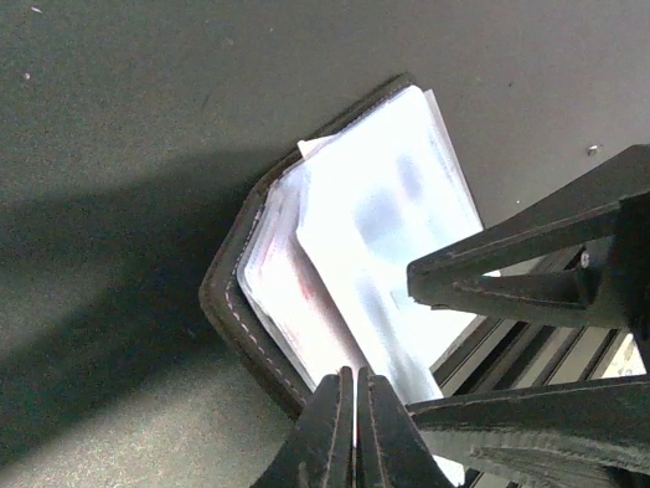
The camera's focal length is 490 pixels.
Distance from camera: which is greater, the spot at (160, 340) or the spot at (610, 451)?
the spot at (160, 340)
So how far away from us is the spot at (168, 360) in this picture (cm)?
around 13.6 cm
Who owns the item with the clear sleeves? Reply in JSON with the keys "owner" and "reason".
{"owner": null, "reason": "The photo doesn't show who it belongs to."}
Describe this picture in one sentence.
A dark, stitched wallet-like holder with clear plastic sleeves lies open on a dark grey surface, with black gripper parts reaching in from the right and bottom.
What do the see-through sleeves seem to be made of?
They seem to be made of clear, flexible plastic.
What's the camera depth reading for the dark stitched cover at pixel (237, 303) (cm)?
around 9.7 cm
